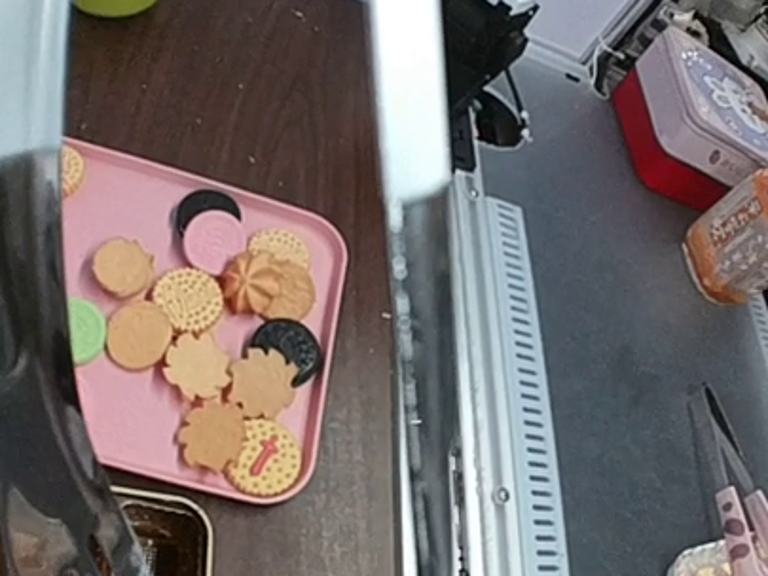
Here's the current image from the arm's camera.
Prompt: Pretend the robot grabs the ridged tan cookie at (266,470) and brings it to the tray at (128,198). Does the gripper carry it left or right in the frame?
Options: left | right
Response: left

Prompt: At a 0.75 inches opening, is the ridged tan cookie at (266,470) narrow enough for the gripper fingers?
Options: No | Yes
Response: No

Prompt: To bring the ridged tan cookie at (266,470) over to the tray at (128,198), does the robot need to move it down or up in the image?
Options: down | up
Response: up

